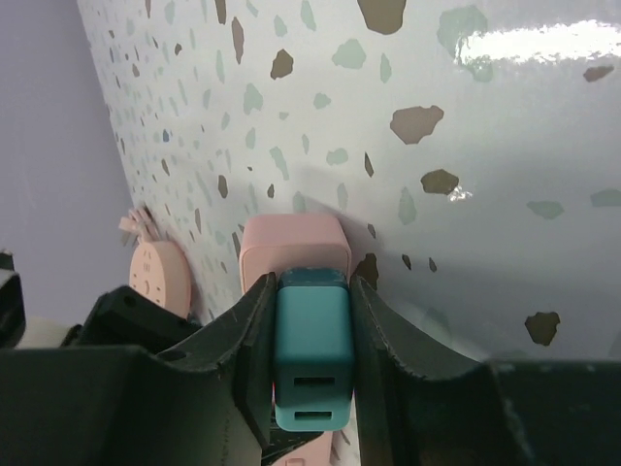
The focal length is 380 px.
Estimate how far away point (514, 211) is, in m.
0.105
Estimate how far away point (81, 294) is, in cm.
59.4
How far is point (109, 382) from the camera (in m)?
0.033
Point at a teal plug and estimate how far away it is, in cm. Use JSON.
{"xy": [313, 358], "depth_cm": 11.4}
